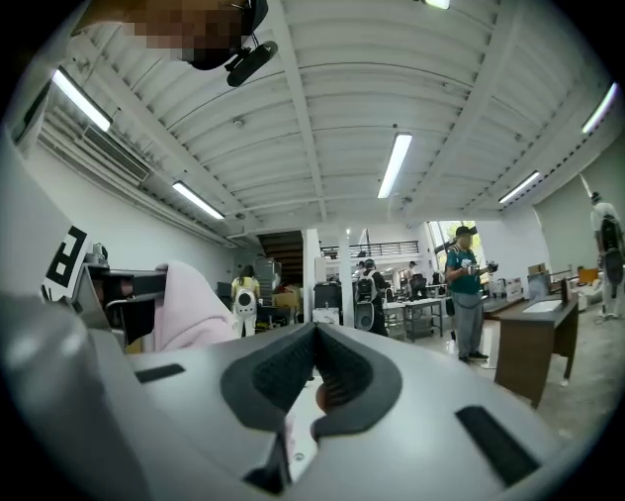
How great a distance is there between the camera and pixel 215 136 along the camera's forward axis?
4.689 feet

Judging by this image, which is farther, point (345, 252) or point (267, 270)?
point (267, 270)

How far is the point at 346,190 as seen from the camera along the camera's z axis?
269.3 cm

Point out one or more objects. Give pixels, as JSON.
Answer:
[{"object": "cloth", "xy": [190, 309]}]

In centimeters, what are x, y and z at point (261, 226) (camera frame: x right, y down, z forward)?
(-133.1, -63.2, 377.1)

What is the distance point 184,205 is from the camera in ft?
8.903

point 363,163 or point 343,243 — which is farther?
point 343,243

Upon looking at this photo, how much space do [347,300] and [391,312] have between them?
909 millimetres

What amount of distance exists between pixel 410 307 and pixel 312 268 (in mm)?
2728

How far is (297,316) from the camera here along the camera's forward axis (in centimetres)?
328.3

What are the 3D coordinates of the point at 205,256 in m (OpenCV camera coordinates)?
(-3.020, 0.180, 3.706)

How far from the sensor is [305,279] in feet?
11.546

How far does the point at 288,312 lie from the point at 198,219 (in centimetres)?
320.4

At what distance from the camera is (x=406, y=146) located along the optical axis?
1.312 meters

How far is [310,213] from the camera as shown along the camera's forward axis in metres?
3.515

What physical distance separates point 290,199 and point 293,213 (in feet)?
1.840

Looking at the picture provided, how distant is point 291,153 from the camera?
6.145 ft

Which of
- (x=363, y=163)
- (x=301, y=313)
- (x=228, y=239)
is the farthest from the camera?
(x=228, y=239)
